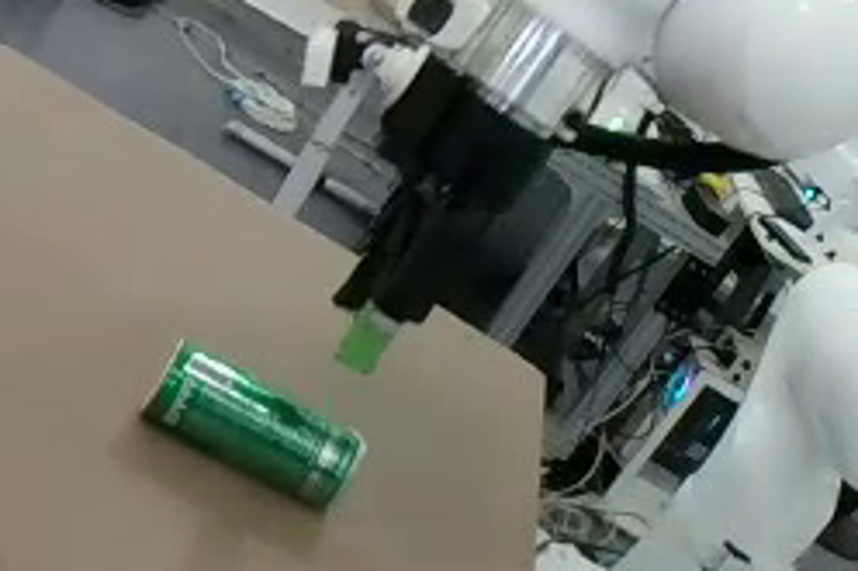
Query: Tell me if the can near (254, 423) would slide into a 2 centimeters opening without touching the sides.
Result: no
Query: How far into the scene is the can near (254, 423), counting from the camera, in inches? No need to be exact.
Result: 29
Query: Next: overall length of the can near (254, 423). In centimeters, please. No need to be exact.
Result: 13
